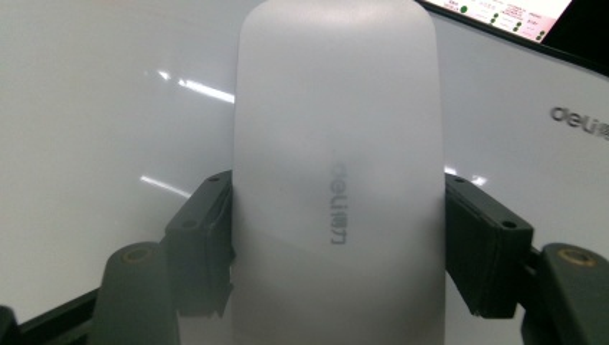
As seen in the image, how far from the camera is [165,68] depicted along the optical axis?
124 mm

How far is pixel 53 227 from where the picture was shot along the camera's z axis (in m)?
0.121

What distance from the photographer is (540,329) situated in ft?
0.203

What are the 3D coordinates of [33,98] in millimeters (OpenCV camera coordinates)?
(-108, -29, 124)

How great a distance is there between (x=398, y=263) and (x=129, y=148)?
0.353 feet

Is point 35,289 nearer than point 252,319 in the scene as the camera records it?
No

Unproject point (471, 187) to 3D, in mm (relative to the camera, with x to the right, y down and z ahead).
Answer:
(46, 4, 86)

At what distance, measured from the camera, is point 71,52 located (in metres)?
0.124

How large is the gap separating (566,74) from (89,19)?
0.188 meters

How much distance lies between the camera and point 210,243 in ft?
0.231

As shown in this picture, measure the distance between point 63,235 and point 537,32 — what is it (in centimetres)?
169.2

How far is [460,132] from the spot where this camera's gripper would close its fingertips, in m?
0.057

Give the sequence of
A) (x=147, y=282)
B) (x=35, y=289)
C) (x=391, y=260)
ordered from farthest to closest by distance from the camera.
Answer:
(x=35, y=289)
(x=391, y=260)
(x=147, y=282)

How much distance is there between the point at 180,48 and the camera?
124mm

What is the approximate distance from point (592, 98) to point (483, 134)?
4.2 cm

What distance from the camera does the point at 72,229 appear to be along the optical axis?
0.398ft

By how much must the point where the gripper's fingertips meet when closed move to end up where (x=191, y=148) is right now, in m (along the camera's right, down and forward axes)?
(-0.053, -0.016, 0.011)

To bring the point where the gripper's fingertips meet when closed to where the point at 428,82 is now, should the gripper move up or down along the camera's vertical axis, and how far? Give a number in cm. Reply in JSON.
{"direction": "up", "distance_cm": 3.2}

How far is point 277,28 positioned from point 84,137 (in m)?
0.090

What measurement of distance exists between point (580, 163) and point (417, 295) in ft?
0.293

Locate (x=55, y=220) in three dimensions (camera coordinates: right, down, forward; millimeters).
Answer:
(-98, 19, 122)

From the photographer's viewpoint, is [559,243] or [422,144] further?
[422,144]

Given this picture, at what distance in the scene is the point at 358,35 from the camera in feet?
0.301

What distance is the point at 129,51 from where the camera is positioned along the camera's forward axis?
12.4 centimetres

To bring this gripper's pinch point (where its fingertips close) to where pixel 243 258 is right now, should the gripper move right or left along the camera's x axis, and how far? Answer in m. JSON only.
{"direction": "left", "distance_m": 0.026}

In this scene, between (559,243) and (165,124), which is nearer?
(559,243)

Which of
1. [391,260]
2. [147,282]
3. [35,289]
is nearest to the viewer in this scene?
[147,282]
